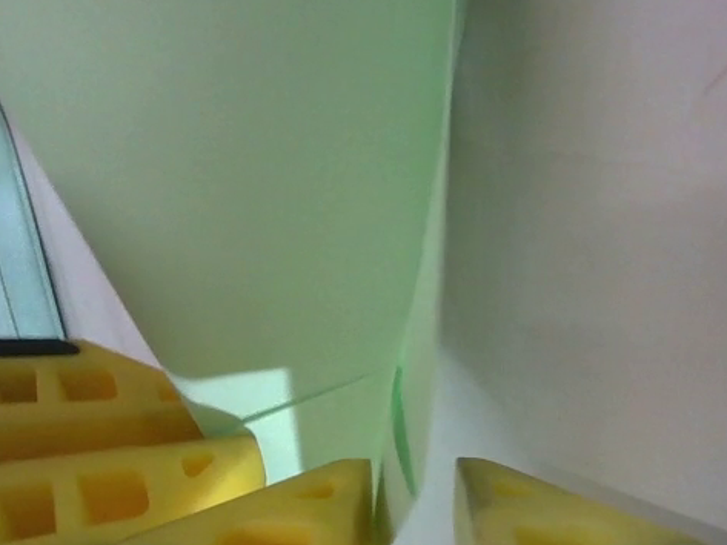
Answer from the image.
depth reading for point (575, 508) = 7.2 cm
depth reading for point (188, 327) = 9.5 cm
depth reading for point (438, 240) = 9.6 cm
depth reading for point (234, 22) = 7.3 cm
depth reading for point (381, 289) = 10.0 cm
depth reading for point (40, 369) = 11.7 cm
estimated depth of point (543, 112) = 7.7 cm
spatial distance point (40, 369) to point (438, 240) = 7.9 cm
